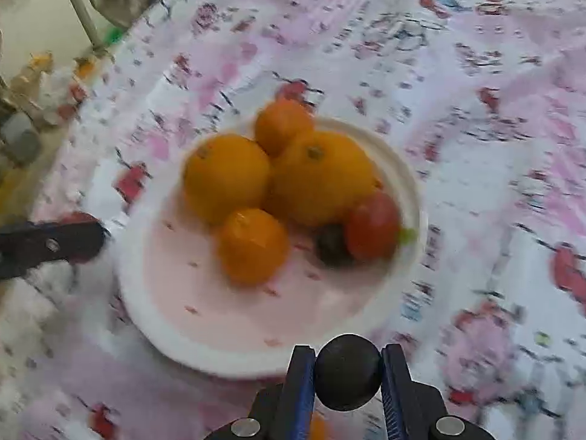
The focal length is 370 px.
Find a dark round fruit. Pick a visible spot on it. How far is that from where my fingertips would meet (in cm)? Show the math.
Where the fingertips would meet: at (351, 365), depth ≈ 12.9 cm
Dark round fruit: at (348, 371), depth ≈ 10.6 cm
Ahead = object depth - fingertip depth = 10.6 - 12.9 = -2.3 cm
Right of the fingertips ≈ -0.1 cm
Down from the fingertips ≈ -0.4 cm
Straight-line distance = √(ahead² + right² + down²) = √((-2.3)² + (-0.1)² + (-0.4)²) = 2.3 cm
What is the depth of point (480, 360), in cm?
16.9
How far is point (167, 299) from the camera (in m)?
0.21
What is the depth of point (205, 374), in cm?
19.2
